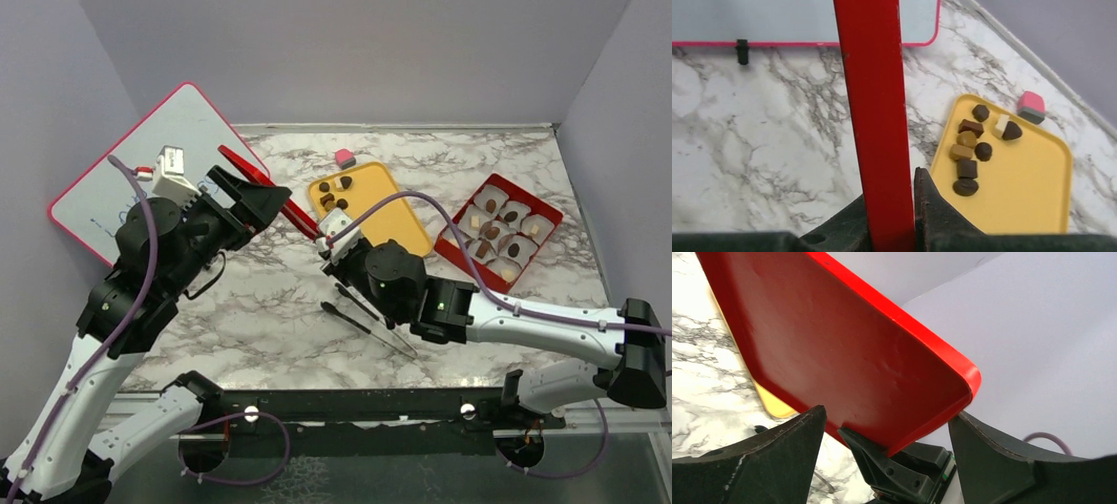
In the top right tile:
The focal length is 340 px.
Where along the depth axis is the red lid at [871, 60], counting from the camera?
68 mm.

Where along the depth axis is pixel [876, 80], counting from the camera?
70 mm.

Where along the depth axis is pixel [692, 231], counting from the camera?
359 mm.

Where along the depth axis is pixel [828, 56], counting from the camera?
520 mm.

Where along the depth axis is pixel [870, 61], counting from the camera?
68 mm.

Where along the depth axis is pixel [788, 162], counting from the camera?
422 mm.

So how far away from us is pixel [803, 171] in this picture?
421 mm.

